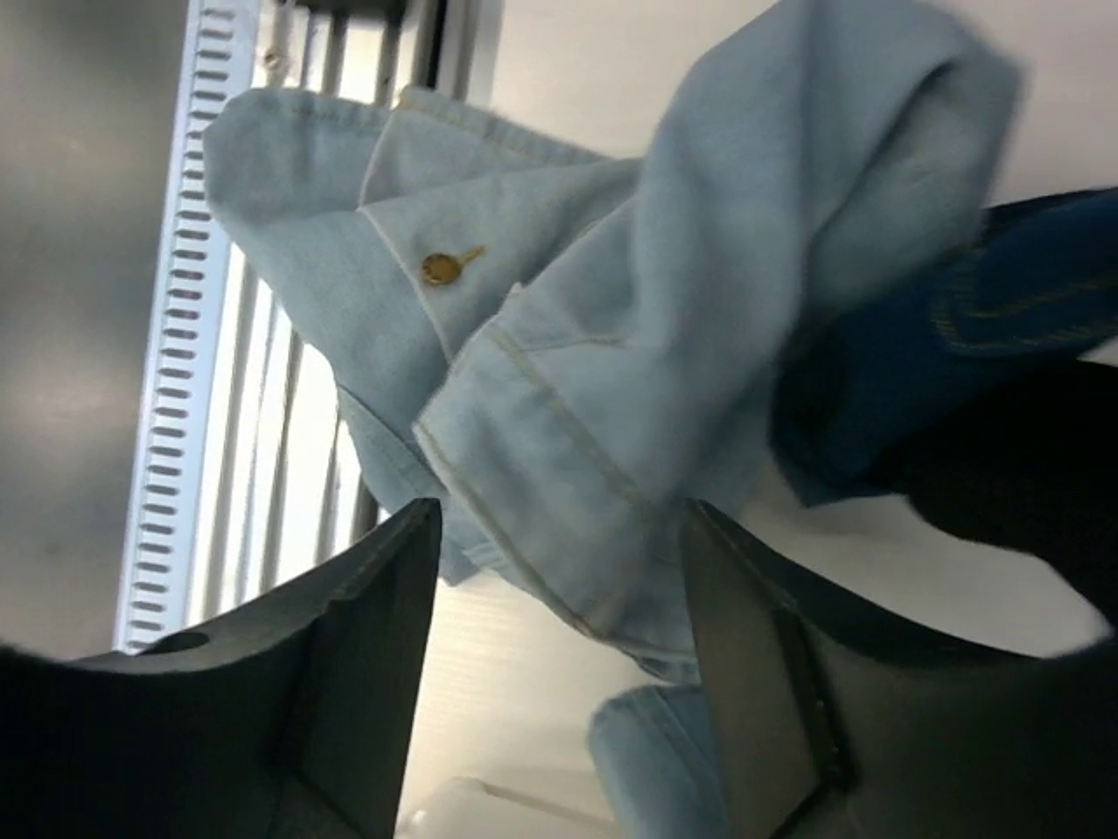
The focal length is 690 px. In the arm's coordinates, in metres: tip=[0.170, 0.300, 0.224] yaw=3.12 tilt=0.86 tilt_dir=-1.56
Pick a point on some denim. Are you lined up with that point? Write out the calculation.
Denim: at (572, 388)
Where the gripper would land if it went straight down: (568, 490)
Offset right in the picture ≈ 0.001 m
Offset up in the picture ≈ 0.030 m
Picture right, in the arm's axes = (cos(yaw), sin(yaw)) = (cos(3.12), sin(3.12)) = (-1.000, 0.022)
Picture up, in the arm's axes = (-sin(yaw), cos(yaw)) = (-0.022, -1.000)
Move = offset right × picture right + offset up × picture up = 0.001 × (-1.000, 0.022) + 0.030 × (-0.022, -1.000) = (-0.002, -0.030) m
Goal = tip + move = (0.170, 0.300) + (-0.002, -0.030) = (0.168, 0.270) m
Distance to move = √((-0.002)² + (-0.030)²) = 0.030 m
Lined up (within 0.02 m)? 0.030 ≥ 0.02, so no
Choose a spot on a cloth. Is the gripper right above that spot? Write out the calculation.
Cloth: at (1022, 305)
Where the gripper would land if it went straight down: (568, 490)
Offset right in the picture ≈ 0.095 m
Offset up in the picture ≈ 0.043 m
Picture right, in the arm's axes = (cos(yaw), sin(yaw)) = (cos(3.12), sin(3.12)) = (-1.000, 0.022)
Picture up, in the arm's axes = (-sin(yaw), cos(yaw)) = (-0.022, -1.000)
Move = offset right × picture right + offset up × picture up = 0.095 × (-1.000, 0.022) + 0.043 × (-0.022, -1.000) = (-0.096, -0.041) m
Goal = tip + move = (0.170, 0.300) + (-0.096, -0.041) = (0.074, 0.259) m
Distance to move = √((-0.096)² + (-0.041)²) = 0.104 m
Lined up (within 0.02 m)? 0.104 ≥ 0.02, so no
